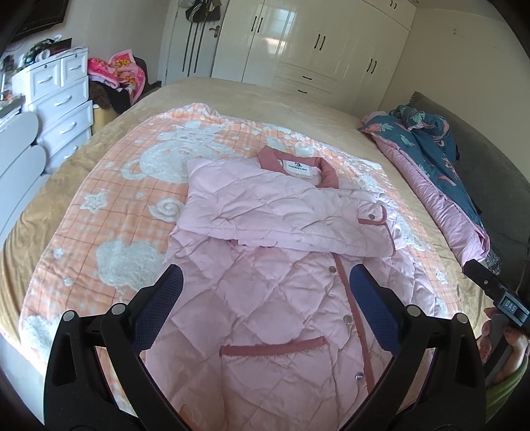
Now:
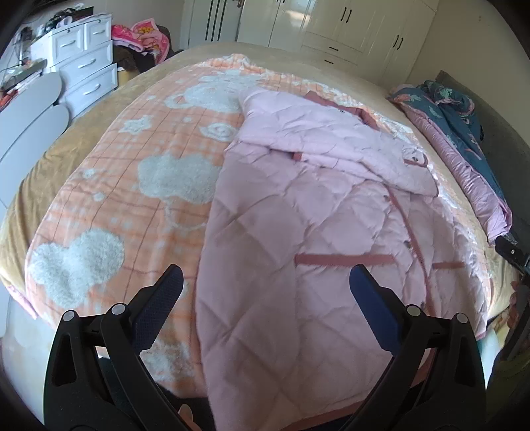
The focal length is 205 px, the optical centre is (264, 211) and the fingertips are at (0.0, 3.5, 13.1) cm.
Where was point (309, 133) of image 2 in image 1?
[244, 219]
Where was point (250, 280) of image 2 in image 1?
[180, 370]
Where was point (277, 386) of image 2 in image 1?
out of view
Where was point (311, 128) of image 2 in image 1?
[248, 211]
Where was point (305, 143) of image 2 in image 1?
[239, 231]
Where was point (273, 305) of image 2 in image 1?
[200, 388]
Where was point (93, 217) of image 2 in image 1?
[66, 301]
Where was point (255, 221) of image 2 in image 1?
[186, 320]
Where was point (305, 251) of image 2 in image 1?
[230, 343]
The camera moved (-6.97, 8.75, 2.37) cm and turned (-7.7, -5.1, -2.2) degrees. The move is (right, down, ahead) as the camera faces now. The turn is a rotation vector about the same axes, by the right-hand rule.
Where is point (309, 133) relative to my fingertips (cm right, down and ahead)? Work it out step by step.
In image 1: (244, 219)
Lens distortion: too large to triangulate
Depth by eye ≈ 29.0 cm
Right of the camera ≈ 6.8 cm
Down from the camera ≈ -11.9 cm
Offset = (right, down, depth) - fingertips = (6.8, -11.9, 29.0) - (0.0, 3.5, 13.1) = (6.8, -15.4, 15.9) cm
Is that point where the fingertips would close? no
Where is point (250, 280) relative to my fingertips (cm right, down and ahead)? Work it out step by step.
In image 1: (180, 370)
Lens distortion: too large to triangulate
Depth by eye ≈ 16.1 cm
Right of the camera ≈ -1.1 cm
Down from the camera ≈ 5.7 cm
Offset = (right, down, depth) - fingertips = (-1.1, 5.7, 16.1) - (0.0, 3.5, 13.1) = (-1.1, 2.2, 3.0) cm
Is that point where the fingertips would close? no
